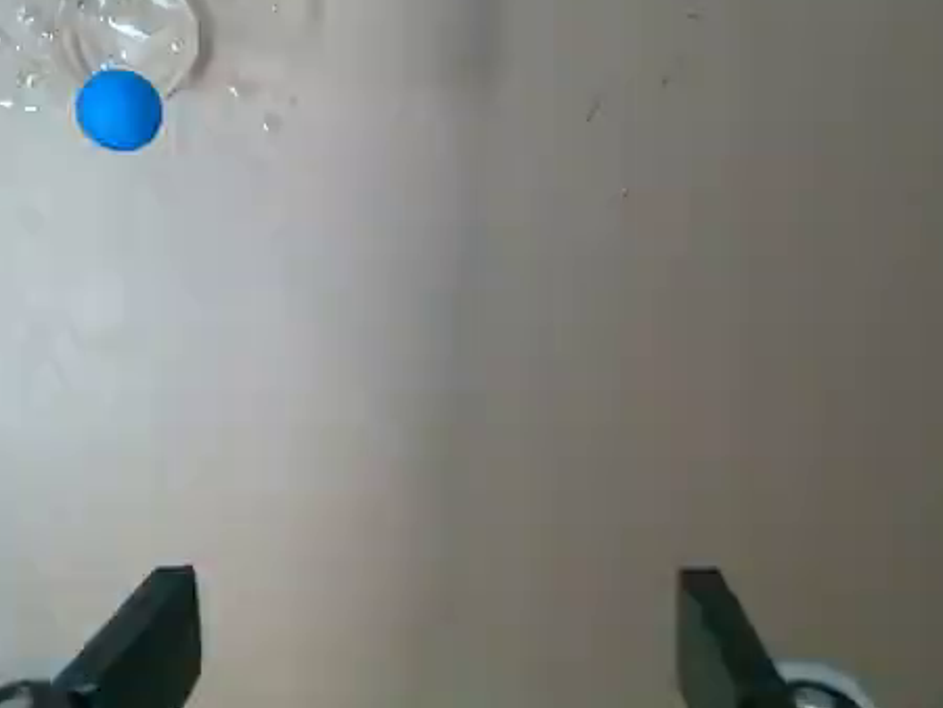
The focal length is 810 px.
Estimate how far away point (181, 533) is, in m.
0.601
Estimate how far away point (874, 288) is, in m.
0.531
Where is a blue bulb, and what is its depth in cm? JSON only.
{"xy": [120, 112], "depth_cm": 33.2}
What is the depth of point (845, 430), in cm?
55.3
